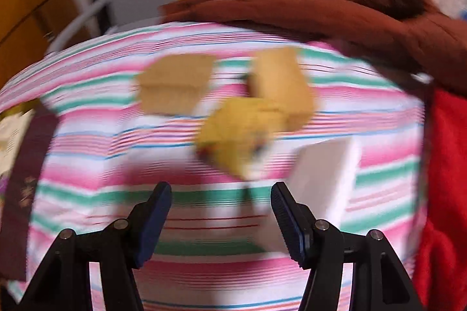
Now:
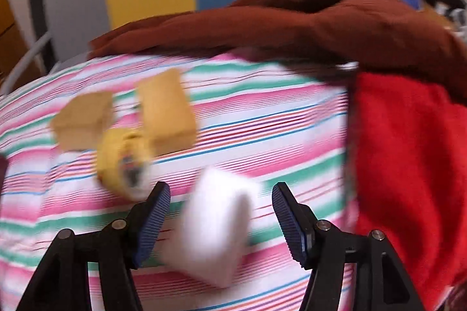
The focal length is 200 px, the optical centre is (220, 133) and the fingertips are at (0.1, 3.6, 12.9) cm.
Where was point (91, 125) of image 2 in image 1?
[192, 88]
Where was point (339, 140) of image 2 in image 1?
[417, 148]
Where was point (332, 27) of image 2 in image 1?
[422, 41]
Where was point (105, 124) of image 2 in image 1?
[203, 90]
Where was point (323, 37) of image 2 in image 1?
[414, 49]
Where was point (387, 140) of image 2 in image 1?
[454, 156]
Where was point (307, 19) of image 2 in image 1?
[400, 27]
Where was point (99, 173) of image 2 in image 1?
[204, 144]
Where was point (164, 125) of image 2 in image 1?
[287, 103]
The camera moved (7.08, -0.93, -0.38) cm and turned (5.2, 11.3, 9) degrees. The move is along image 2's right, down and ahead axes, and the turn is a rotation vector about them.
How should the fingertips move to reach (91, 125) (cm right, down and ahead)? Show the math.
Match in image 1: (192, 88)
Lens distortion: too large to triangulate
Depth ≈ 16.8 cm
Right of the camera ≈ -12.8 cm
Down from the camera ≈ -0.7 cm
Offset = (right, down, depth) - fingertips = (-12.8, -0.7, 16.8) - (0.1, 3.6, 12.9) = (-12.9, -4.3, 3.9) cm
Between the fingers? no
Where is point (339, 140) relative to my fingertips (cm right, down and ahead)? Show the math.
Match in image 1: (417, 148)
Lens distortion: too large to triangulate
Depth ≈ 20.6 cm
Right of the camera ≈ 14.1 cm
Down from the camera ≈ 0.8 cm
Offset = (right, down, depth) - fingertips = (14.1, 0.8, 20.6) - (0.1, 3.6, 12.9) = (14.0, -2.8, 7.7) cm
Between the fingers? no
